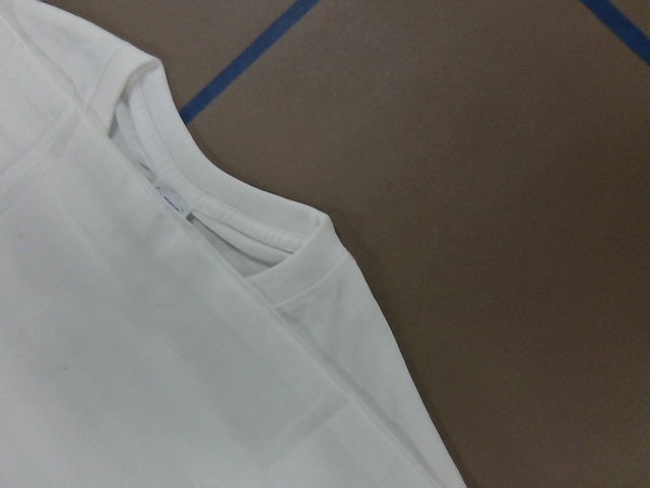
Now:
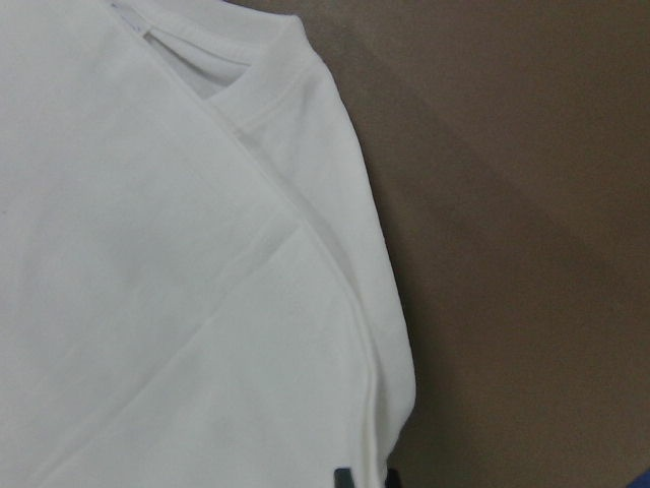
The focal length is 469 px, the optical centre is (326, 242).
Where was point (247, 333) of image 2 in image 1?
out of view
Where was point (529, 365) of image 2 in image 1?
out of view
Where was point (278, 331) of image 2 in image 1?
out of view
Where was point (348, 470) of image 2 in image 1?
out of view
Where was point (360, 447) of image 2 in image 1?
out of view
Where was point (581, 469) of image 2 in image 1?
out of view
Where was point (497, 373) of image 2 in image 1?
out of view
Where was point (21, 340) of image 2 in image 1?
out of view
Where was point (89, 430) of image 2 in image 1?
out of view
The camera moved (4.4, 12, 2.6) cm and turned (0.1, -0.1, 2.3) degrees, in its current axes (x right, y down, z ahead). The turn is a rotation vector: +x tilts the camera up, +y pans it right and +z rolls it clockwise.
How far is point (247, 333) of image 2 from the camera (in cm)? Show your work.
In image 1: out of view, so can't triangulate
Depth ≈ 21.6 cm
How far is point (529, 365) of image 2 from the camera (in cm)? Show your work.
In image 1: out of view, so can't triangulate
Depth ≈ 19.6 cm
